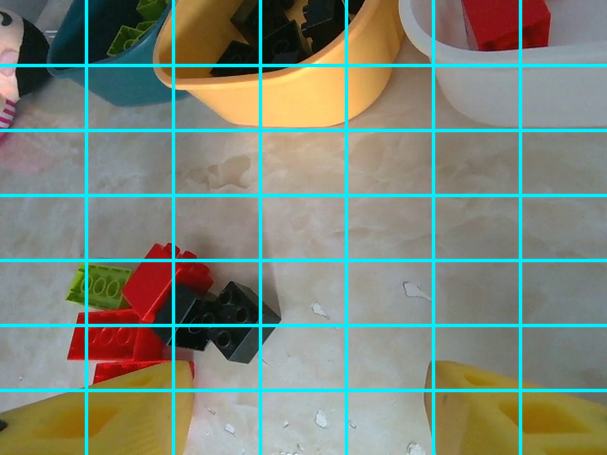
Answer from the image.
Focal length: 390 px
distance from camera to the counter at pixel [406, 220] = 20.7 cm.
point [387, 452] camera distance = 17.0 cm.
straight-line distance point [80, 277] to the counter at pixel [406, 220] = 25.3 cm.
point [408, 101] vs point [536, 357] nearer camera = Point [536, 357].
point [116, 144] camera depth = 37.1 cm.
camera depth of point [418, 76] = 23.9 cm.
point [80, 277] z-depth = 30.3 cm.
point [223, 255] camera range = 25.7 cm.
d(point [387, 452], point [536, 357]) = 7.6 cm.
